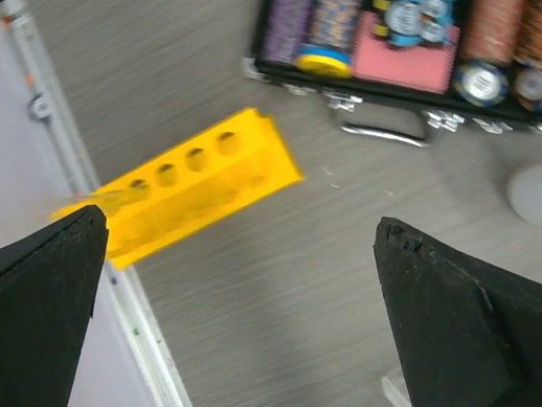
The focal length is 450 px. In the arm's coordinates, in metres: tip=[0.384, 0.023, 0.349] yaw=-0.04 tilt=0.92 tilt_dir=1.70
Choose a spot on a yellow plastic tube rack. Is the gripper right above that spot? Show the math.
Yellow plastic tube rack: at (182, 179)
Going straight down, the gripper lands at: (310, 195)
Error right in the image ≈ -0.109 m
Error up in the image ≈ 0.016 m
Image right, in the arm's axes = (cos(yaw), sin(yaw)) = (cos(-0.04), sin(-0.04)) = (0.999, -0.040)
Image up, in the arm's axes = (-sin(yaw), cos(yaw)) = (0.040, 0.999)
Move = error right × image right + error up × image up = -0.109 × (0.999, -0.040) + 0.016 × (0.040, 0.999) = (-0.108, 0.020) m
New position = tip + move = (0.384, 0.023) + (-0.108, 0.020) = (0.276, 0.043) m
Length of the move = √((-0.108)² + 0.020²) = 0.110 m
Lined up (within 0.02 m)? 0.110 ≥ 0.02, so no
